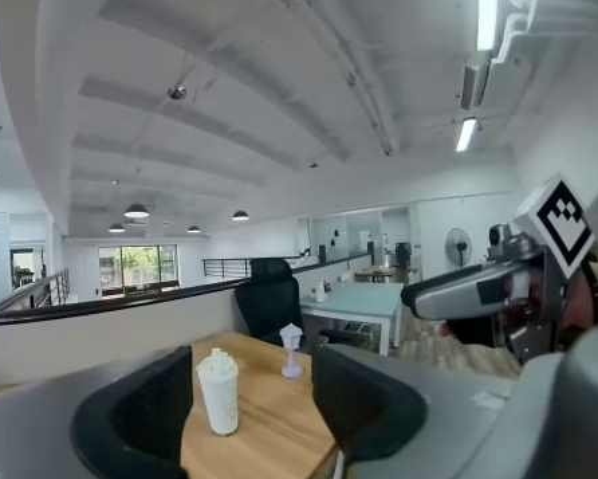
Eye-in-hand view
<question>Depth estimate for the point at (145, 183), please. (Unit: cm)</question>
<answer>450.1 centimeters</answer>
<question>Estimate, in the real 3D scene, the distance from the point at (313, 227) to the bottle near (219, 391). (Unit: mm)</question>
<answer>5885 millimeters</answer>
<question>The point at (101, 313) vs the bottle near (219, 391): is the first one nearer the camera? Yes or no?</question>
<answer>No</answer>
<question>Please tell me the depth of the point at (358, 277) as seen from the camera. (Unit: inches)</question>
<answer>139.4 inches</answer>
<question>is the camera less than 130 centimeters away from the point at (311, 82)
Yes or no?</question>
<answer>No</answer>
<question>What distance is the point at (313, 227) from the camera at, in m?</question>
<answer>6.155 meters</answer>
